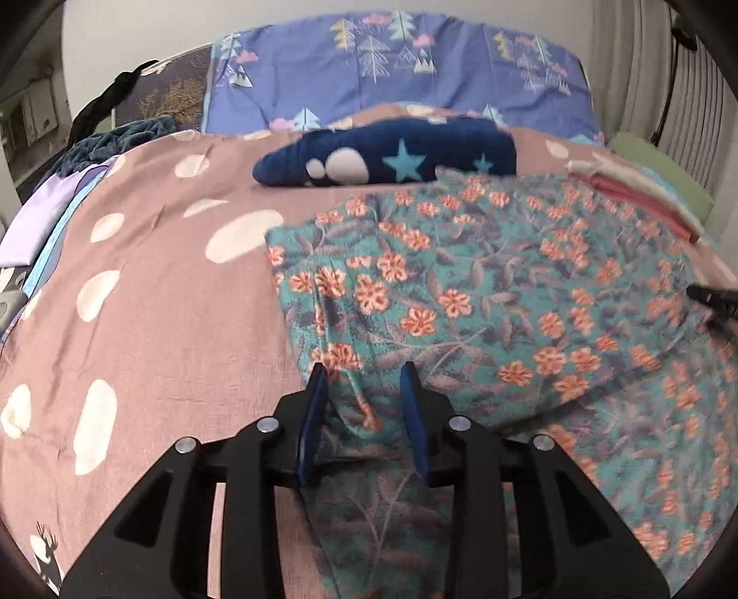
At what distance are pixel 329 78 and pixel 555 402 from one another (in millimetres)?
972

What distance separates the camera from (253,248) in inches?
7.96

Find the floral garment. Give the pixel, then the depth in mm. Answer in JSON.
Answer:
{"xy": [485, 295], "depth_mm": 157}

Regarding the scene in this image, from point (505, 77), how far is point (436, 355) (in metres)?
1.122

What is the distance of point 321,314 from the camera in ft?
0.474

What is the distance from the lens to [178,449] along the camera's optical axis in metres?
0.060

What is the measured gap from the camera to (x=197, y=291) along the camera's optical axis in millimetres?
176

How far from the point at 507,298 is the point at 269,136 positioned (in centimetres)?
58.5

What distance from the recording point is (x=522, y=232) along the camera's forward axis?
19.9cm

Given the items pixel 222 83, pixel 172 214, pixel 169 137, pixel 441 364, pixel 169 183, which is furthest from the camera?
pixel 222 83

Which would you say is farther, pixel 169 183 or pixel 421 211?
pixel 169 183

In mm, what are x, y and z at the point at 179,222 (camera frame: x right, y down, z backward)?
(-242, -100, -297)

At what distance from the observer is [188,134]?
0.478m

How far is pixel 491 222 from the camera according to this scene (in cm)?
20.6

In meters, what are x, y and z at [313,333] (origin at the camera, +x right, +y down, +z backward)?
(-0.026, 0.016, -0.136)

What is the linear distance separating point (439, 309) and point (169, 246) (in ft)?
0.868

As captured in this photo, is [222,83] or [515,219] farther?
[222,83]

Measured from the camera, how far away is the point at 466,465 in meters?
0.061
